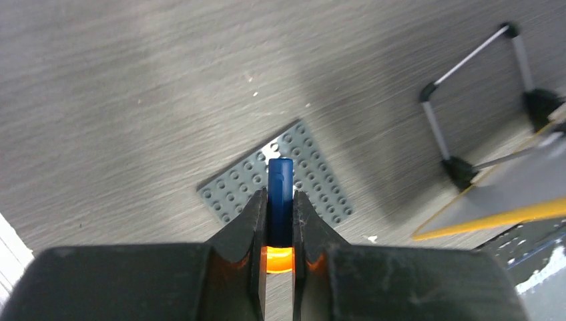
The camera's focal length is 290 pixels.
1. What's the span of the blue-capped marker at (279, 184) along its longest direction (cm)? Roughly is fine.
4 centimeters
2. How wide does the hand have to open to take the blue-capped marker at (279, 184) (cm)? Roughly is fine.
1 centimeter
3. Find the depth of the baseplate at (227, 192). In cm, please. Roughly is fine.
29 centimeters
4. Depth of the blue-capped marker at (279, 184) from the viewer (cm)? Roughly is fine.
13 centimeters
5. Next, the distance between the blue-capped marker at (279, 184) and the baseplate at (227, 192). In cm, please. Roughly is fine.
18 centimeters
